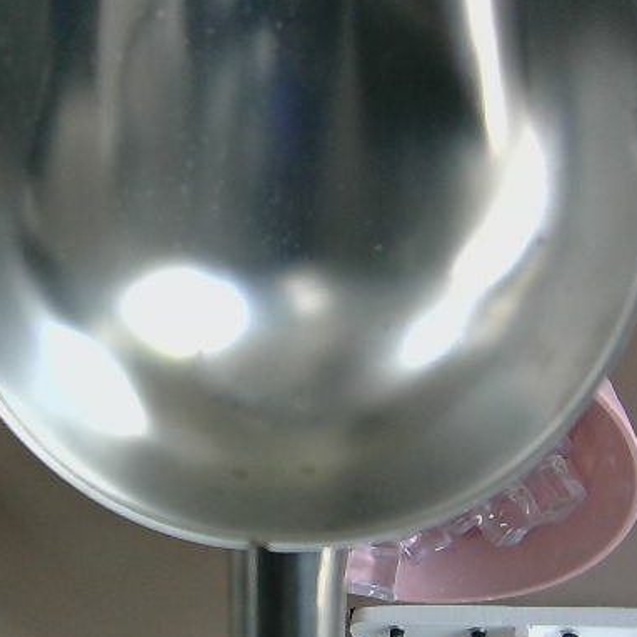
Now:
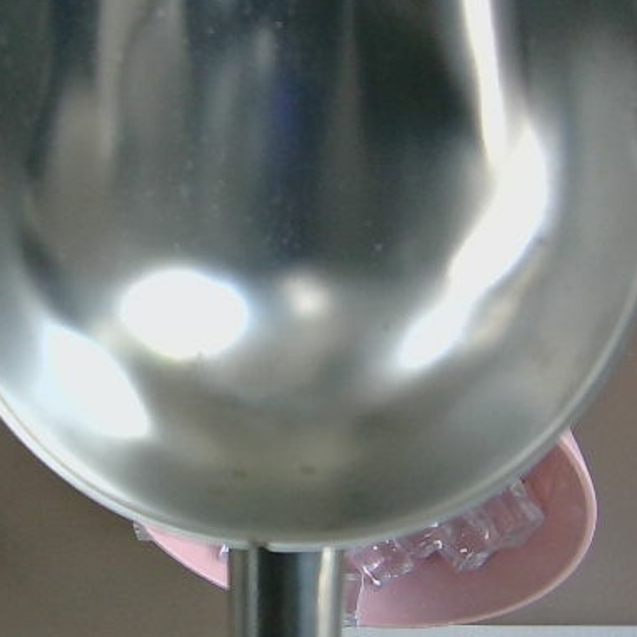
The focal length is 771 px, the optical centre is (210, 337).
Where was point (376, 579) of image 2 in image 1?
[412, 554]
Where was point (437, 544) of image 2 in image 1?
[477, 519]
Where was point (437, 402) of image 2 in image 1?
moved
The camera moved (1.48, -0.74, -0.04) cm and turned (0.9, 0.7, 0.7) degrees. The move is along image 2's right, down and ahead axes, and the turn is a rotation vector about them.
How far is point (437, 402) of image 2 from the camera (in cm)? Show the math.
Match in image 1: it moved, so can't triangulate
Estimated depth ≈ 12.5 cm
